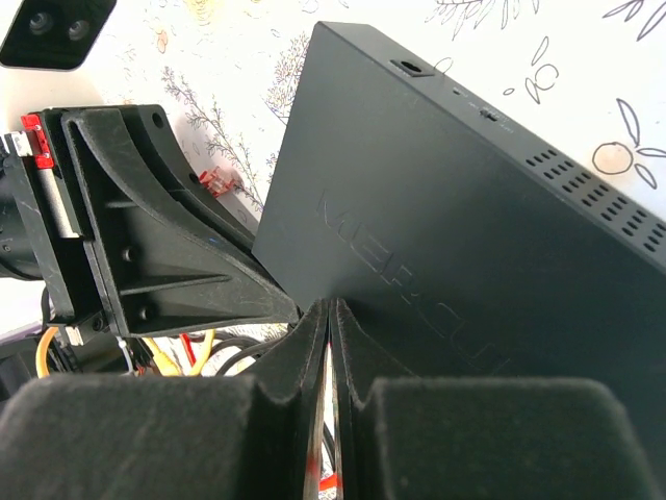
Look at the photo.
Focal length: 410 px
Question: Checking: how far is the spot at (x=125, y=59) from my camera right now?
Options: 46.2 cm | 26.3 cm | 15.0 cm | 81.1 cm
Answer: 26.3 cm

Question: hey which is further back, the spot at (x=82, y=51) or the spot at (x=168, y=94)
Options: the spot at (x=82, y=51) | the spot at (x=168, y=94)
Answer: the spot at (x=168, y=94)

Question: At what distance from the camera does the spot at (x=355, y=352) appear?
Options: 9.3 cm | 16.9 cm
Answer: 9.3 cm

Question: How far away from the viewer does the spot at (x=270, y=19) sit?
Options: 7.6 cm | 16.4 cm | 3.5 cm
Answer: 16.4 cm

